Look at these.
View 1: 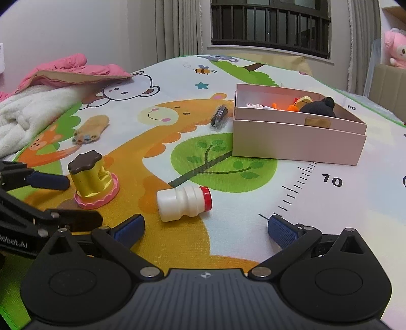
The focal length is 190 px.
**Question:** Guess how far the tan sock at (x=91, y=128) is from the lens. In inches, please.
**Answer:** 12.7 inches

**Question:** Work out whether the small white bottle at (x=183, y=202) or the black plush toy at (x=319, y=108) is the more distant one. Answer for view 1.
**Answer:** the black plush toy

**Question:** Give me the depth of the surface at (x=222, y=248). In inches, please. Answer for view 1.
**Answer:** 5.2 inches

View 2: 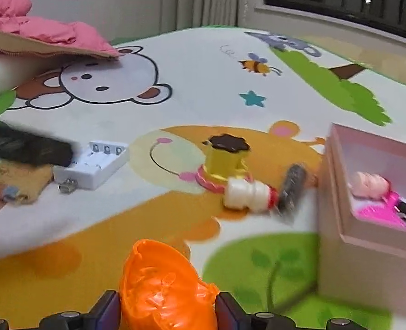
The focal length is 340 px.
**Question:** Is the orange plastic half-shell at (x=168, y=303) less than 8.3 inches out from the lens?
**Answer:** yes

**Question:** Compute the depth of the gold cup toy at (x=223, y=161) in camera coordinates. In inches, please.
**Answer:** 12.6 inches

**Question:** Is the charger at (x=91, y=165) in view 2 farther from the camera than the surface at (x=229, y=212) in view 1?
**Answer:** yes

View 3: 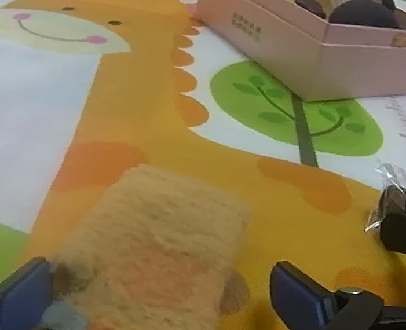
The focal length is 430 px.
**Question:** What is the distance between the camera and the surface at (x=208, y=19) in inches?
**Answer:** 17.3 inches

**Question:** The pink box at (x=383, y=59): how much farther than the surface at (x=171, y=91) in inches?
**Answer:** 2.0 inches

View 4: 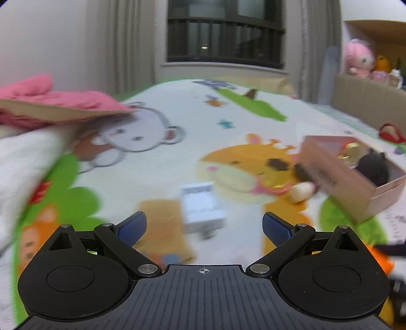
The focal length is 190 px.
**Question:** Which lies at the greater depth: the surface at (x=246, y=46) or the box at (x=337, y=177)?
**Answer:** the surface at (x=246, y=46)

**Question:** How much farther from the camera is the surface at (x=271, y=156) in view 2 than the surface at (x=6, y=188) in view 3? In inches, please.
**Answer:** 8.8 inches

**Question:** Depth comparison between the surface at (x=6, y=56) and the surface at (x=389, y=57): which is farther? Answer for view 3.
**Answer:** the surface at (x=389, y=57)

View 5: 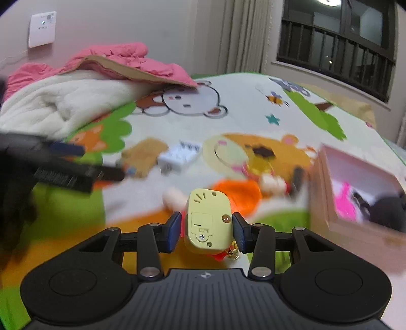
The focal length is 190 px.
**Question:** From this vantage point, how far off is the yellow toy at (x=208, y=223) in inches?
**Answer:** 5.1 inches

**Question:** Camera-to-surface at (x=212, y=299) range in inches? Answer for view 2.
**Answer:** 5.1 inches

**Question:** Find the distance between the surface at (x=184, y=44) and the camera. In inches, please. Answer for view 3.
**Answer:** 14.8 inches

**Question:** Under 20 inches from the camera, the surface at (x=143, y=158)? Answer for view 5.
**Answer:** yes

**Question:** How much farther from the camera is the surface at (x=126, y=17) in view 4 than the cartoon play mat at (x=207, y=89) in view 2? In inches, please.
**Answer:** 31.1 inches

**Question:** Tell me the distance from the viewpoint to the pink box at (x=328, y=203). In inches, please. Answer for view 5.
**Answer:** 7.3 inches

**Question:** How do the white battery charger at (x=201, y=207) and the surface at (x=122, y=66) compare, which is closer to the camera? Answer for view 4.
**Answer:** the white battery charger at (x=201, y=207)

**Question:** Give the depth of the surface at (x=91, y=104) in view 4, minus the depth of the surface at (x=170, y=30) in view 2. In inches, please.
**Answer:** -67.0 inches

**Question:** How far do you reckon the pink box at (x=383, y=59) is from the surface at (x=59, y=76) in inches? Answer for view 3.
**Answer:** 10.6 inches

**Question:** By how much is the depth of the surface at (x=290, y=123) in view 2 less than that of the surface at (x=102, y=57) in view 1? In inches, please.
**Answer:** 19.4 inches

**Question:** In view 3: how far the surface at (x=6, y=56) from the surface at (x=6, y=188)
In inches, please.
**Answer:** 6.0 inches

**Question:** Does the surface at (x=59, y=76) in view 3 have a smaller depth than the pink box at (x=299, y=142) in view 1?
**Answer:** no

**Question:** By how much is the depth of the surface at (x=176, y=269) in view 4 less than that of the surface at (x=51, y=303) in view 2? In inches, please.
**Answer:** 4.7 inches

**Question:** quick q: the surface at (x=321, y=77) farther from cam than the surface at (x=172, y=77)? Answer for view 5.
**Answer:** yes

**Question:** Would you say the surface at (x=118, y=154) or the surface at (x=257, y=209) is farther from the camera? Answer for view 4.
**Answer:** the surface at (x=118, y=154)

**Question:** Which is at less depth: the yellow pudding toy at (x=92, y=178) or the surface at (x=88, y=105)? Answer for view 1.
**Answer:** the yellow pudding toy at (x=92, y=178)

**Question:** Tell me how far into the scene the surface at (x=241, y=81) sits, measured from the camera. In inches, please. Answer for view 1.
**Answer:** 23.7 inches

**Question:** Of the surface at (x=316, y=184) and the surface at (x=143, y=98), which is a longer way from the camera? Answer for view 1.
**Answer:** the surface at (x=143, y=98)

